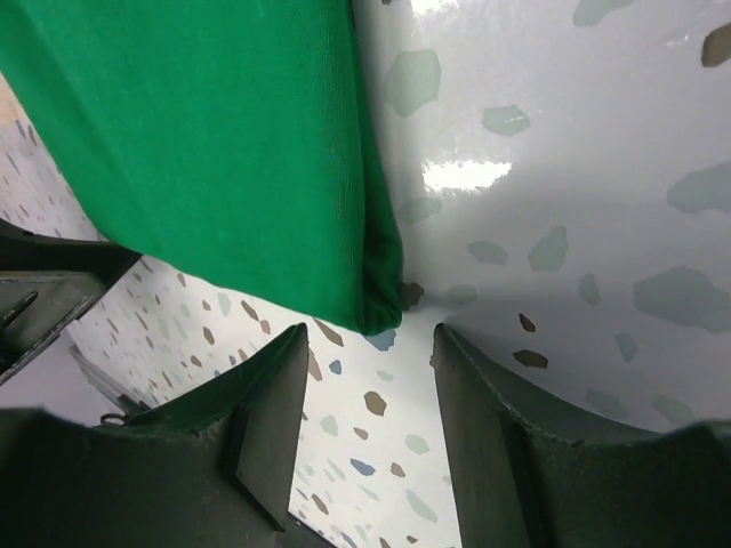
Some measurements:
Depth of point (346, 178) from the viewer? Round it. Tell me briefly. Answer: Roughly 12 cm from the viewpoint.
Judging from the image, how far is point (426, 63) from point (407, 457)? Round it. Tell me briefly. Answer: 16 cm
Is point (97, 356) further back in the scene than point (426, 63)? (Y/N) Answer: Y.
Say the depth of point (570, 243). Round it. Tell me briefly. Answer: That's 11 cm.
the camera and point (27, 220) less than 30 cm apart? (Y/N) Answer: N.
What's the range from the camera to point (501, 203)? Round it. Tell me briefly. Answer: Approximately 11 cm.
How far is point (407, 457) from me, looking through this camera? Round it. Tell me briefly. Answer: The camera is 20 cm from point (407, 457).
Estimate how far point (346, 178) lies from point (570, 243) in the physical scene. Round it. Tell me briefly. Answer: Straight line: 6 cm.
